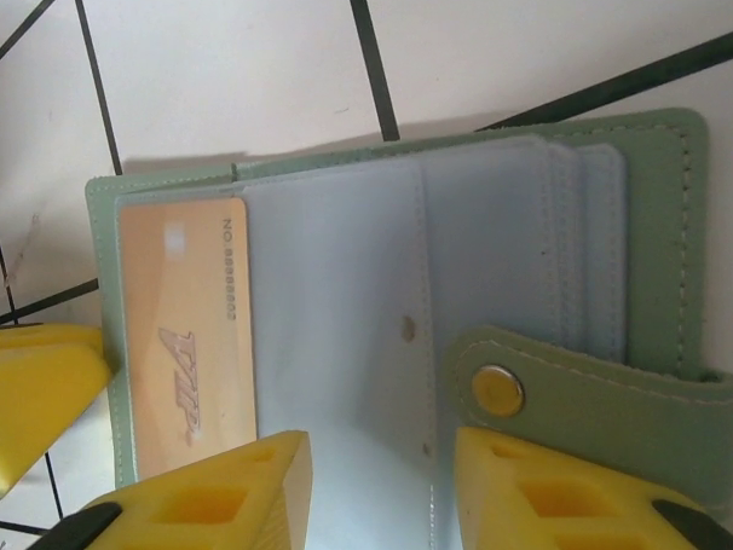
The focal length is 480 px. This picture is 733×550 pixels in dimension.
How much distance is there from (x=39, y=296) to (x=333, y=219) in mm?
159

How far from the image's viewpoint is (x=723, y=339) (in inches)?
2.98

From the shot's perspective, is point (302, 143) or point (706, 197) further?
point (302, 143)

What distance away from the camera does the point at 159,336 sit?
0.141m

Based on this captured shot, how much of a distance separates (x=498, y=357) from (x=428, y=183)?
0.035m

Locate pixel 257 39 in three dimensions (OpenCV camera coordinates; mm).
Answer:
(-28, -59, 120)

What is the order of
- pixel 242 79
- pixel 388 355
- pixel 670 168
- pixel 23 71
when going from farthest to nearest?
pixel 23 71 → pixel 242 79 → pixel 388 355 → pixel 670 168

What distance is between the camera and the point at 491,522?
0.217ft

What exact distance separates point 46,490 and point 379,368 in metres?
0.201

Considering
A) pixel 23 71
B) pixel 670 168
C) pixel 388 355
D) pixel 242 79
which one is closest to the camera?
pixel 670 168

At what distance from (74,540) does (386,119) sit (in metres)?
0.089

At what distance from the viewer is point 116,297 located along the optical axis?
15.2 centimetres

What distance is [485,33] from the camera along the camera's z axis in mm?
90

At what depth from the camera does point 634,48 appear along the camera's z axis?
3.06 inches

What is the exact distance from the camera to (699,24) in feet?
0.239

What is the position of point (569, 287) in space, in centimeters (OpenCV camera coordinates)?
(3.5, 0.2, 8.1)

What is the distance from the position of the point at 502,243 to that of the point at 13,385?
129mm

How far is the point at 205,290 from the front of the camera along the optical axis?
0.419 ft

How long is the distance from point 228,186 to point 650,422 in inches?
4.08

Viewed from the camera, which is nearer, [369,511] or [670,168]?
[670,168]

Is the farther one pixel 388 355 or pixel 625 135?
pixel 388 355

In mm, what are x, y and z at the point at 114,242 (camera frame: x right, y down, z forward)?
(-79, -10, 149)

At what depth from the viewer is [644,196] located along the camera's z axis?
77 mm
